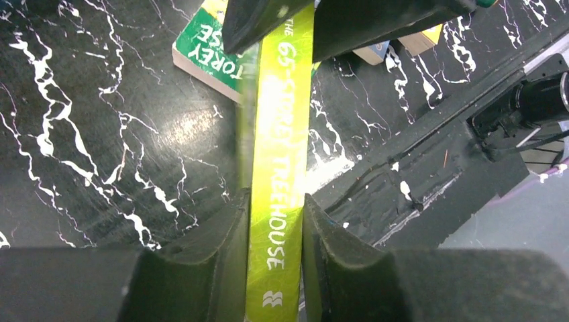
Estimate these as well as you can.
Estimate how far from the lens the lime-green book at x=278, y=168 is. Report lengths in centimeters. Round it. About 12 centimeters.
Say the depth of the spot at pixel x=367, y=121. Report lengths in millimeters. About 348 millimeters.
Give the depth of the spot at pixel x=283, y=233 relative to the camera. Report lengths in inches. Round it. About 5 inches.
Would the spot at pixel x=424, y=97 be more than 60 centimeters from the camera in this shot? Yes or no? No.
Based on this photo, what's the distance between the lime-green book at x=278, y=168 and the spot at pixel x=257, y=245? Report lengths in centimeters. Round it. About 3 centimeters.
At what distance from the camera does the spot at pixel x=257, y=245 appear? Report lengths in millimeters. About 119 millimeters.
